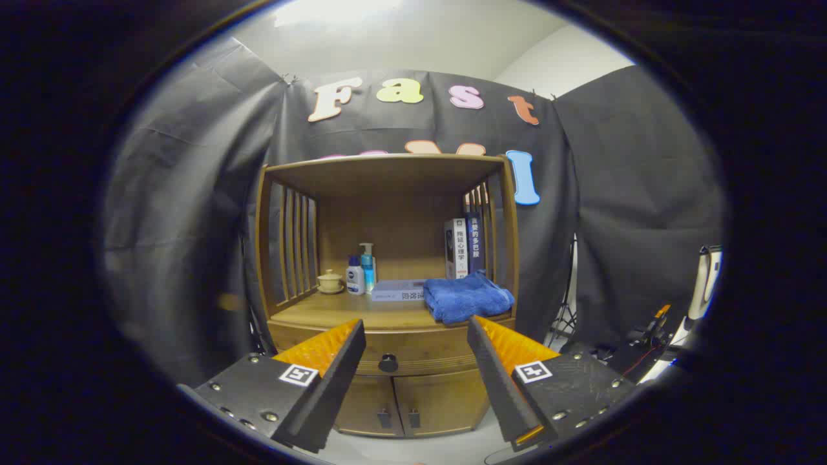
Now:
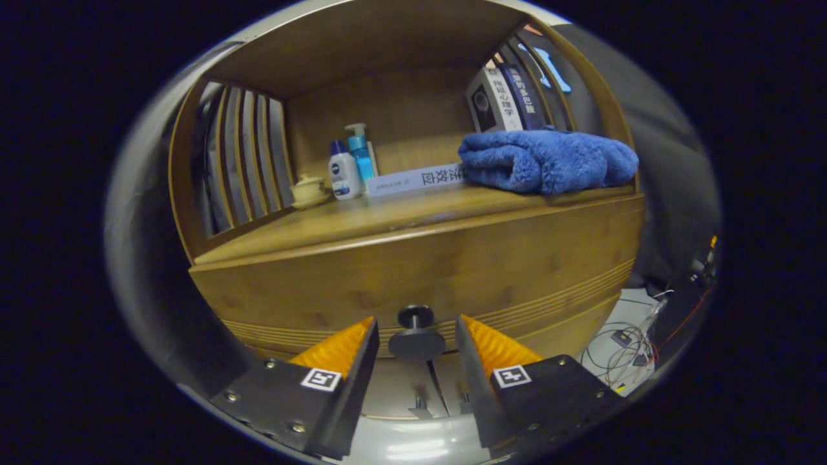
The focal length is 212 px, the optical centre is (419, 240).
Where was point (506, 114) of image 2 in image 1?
[459, 259]
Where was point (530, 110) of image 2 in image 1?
[475, 254]
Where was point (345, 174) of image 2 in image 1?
[357, 280]
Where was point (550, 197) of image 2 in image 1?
[445, 324]
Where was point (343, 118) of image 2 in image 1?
[359, 231]
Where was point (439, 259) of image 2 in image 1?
[399, 341]
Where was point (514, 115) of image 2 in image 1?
[464, 259]
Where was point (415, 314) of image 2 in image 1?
[388, 357]
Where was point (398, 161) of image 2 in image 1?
[390, 273]
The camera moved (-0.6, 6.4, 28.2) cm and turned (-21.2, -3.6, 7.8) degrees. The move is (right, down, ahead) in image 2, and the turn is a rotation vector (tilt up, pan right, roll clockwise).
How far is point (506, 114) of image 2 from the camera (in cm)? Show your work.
In image 1: (459, 259)
Lens distortion: too large to triangulate
Estimated depth ≈ 26.8 cm
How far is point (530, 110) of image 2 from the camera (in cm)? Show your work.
In image 1: (475, 254)
Lens distortion: too large to triangulate
Estimated depth ≈ 25.4 cm
